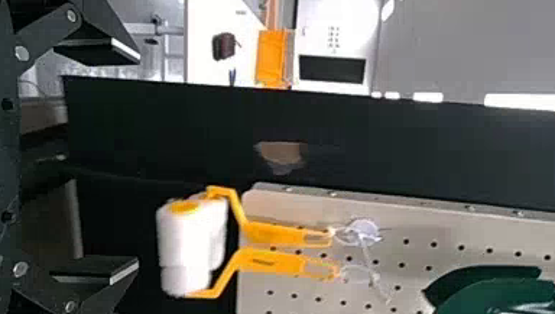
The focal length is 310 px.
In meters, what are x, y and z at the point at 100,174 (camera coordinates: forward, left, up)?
(0.387, 0.218, -0.021)

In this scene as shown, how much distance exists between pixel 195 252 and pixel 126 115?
231 millimetres

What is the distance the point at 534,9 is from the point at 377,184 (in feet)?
10.77

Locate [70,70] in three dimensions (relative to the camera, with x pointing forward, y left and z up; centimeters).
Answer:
(135.7, 89.5, 37.5)

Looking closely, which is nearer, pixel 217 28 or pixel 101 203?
pixel 101 203

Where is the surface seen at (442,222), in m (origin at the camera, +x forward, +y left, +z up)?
(0.330, -0.177, -0.070)

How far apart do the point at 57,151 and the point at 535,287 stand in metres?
0.54

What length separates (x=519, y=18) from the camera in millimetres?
2700

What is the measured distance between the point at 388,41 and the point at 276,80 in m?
3.22

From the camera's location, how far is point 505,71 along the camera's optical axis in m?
2.94

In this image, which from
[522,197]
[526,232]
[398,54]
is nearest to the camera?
[526,232]

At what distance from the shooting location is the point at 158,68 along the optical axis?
2090 millimetres

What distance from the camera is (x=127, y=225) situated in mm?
450

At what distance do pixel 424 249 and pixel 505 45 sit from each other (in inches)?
133.53

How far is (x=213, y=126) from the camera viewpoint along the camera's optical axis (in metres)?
0.39

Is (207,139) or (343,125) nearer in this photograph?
(343,125)

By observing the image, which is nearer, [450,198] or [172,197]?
[450,198]

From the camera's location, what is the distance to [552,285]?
23.3 centimetres

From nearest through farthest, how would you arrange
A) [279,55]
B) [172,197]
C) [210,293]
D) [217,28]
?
[210,293] → [172,197] → [217,28] → [279,55]

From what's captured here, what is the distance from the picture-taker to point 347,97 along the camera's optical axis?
35.8 cm

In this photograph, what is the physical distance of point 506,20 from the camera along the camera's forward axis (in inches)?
109.80

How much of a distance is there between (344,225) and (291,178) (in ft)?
0.28

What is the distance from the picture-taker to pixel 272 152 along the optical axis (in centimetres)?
38.5
